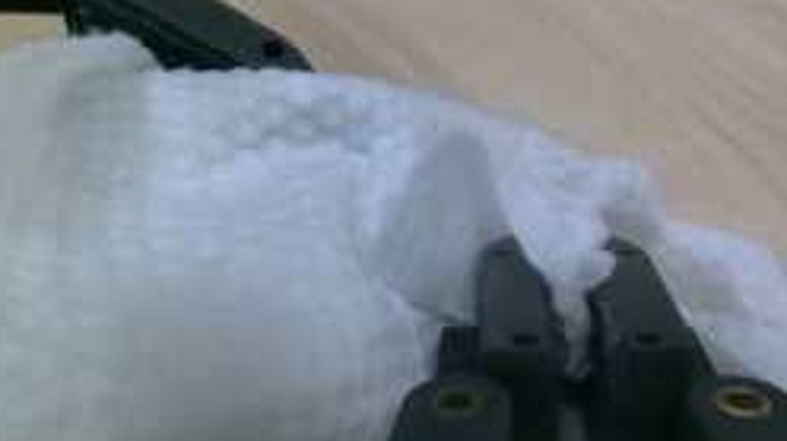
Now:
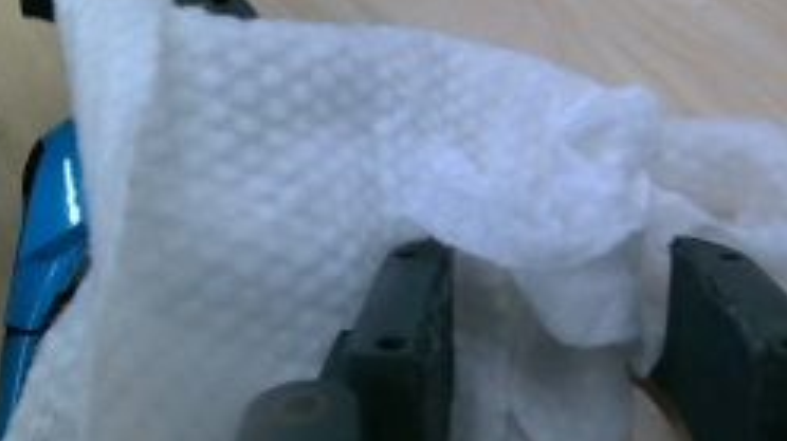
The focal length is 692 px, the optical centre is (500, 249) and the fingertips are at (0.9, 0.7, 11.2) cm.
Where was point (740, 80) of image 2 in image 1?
out of view
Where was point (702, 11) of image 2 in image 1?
[785, 72]
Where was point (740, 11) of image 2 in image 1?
out of view
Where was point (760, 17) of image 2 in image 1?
out of view
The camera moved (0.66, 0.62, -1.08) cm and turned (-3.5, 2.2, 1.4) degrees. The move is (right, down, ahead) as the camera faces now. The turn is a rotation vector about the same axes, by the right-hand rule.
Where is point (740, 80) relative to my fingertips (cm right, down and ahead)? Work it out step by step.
In image 1: out of view, so can't triangulate
Estimated depth ≈ 13.1 cm
Right of the camera = (x − centre x) × depth ÷ focal length = (740 − 500) × 13.1 ÷ 692 = 4.5 cm
Down from the camera = (y − centre y) × depth ÷ focal length = (80 − 249) × 13.1 ÷ 692 = -3.2 cm
Offset = (right, down, depth) − fingertips = (4.5, -3.2, 13.1) − (0.9, 0.7, 11.2) = (3.6, -3.9, 1.9) cm
Between the fingers? no
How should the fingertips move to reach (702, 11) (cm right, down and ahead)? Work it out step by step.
In image 1: (785, 72)
Lens distortion: small
Without the rotation = (785, 72) rotated by (3.5, -2.2, -1.4) degrees = (754, 23)
Shift in x = 754 − 702 = 52 px
Pixels from centre = 754 − 500 = 254 px
Depth = (focal length × move right − pixels from centre × move ahead) ÷ shift = (692 × 0.66 − 254 × (-1.08)) ÷ 52 = (456.72 − (-274.32)) ÷ 52 = 731.04 ÷ 52 = 14.1 cm
Right of the camera = (x − centre x) × depth ÷ focal length = (702 − 500) × 14.1 ÷ 692 = 4.1 cm
Down from the camera = (y − centre y) × depth ÷ focal length = (11 − 249) × 14.1 ÷ 692 = -4.8 cm
Offset = (right, down, depth) − fingertips = (4.1, -4.8, 14.1) − (0.9, 0.7, 11.2) = (3.2, -5.5, 2.9) cm
Between the fingers? no
